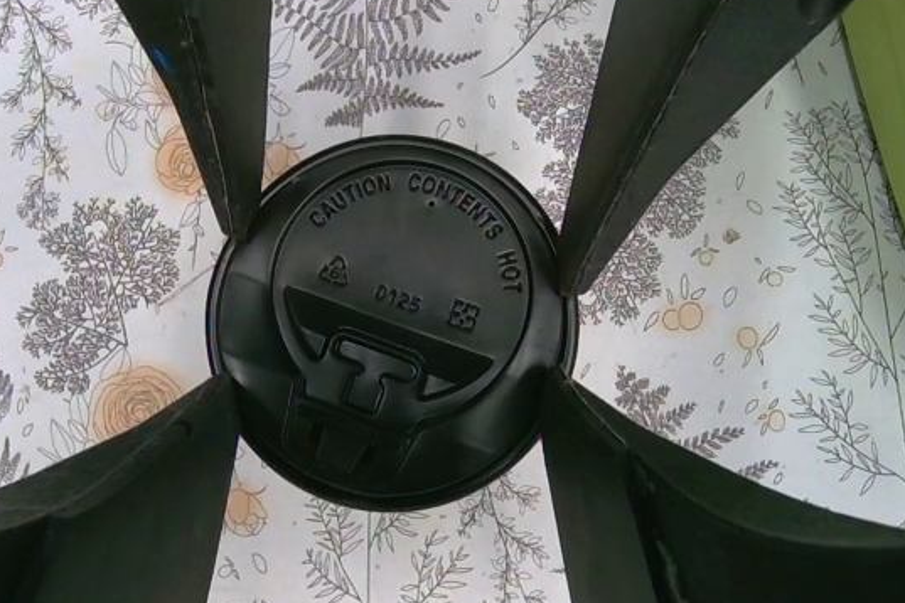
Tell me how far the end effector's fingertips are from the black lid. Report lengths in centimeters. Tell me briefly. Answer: 1.6 cm away.
